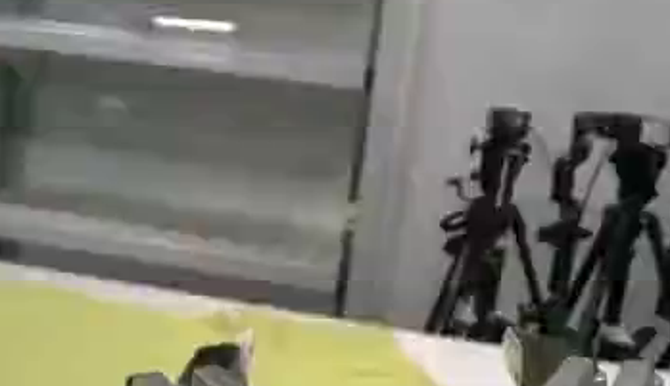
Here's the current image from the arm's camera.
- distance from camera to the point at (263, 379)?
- ~43.1 cm
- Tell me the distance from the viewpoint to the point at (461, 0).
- ~106.3 cm
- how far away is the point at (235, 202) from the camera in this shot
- ~112.0 cm
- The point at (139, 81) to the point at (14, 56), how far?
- ~23.5 cm
